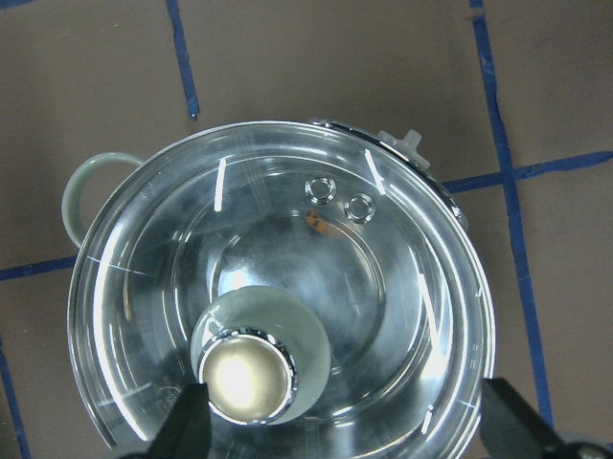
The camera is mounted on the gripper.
Find the left/right offset of the knob seen at column 246, row 376 relative to the tips of the gripper.
[A] right: 0.038 metres [B] left: 0.038 metres
[B]
What is the projected distance from the fingertips to the knob seen at column 246, row 376 along the approach direction?
0.029 metres
